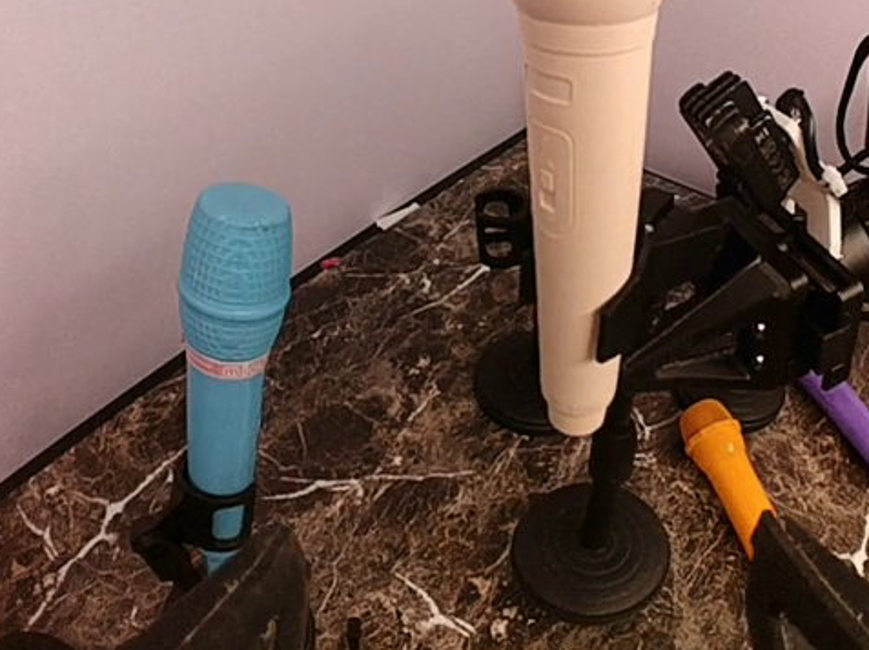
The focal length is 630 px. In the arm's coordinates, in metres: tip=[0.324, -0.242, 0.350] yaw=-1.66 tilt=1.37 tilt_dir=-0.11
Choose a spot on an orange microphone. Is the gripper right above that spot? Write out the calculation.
Orange microphone: at (713, 434)
Going straight down, the gripper lands: below the picture
Error right in the picture ≈ 0.171 m
Error up in the picture ≈ 0.241 m
Picture right, in the arm's axes = (cos(yaw), sin(yaw)) = (cos(-1.66), sin(-1.66)) = (-0.089, -0.996)
Picture up, in the arm's axes = (-sin(yaw), cos(yaw)) = (0.996, -0.089)
Move = error right × picture right + error up × picture up = 0.171 × (-0.089, -0.996) + 0.241 × (0.996, -0.089) = (0.225, -0.192) m
Target = tip + move = (0.324, -0.242) + (0.225, -0.192) = (0.549, -0.434) m
Distance to move = √(0.225² + (-0.192)²) = 0.296 m
Lined up (within 0.02 m)? 0.296 ≥ 0.02, so no
